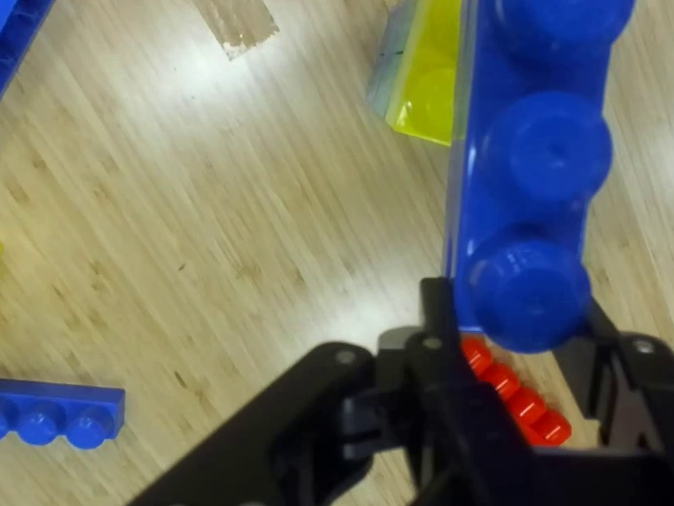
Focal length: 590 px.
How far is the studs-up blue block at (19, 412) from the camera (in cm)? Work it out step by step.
True size ~ 4.0 cm
Opposite edges: (18, 435), (22, 380)
Apparent size = sqrt((22 - 18)**2 + (435 - 380)**2) = 55 px
Distance from the camera = focal length * true size / apparent size = 590 * 4.0 / 55 = 42.9 cm
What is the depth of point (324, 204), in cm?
41.4
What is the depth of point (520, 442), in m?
0.089
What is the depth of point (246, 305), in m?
0.432
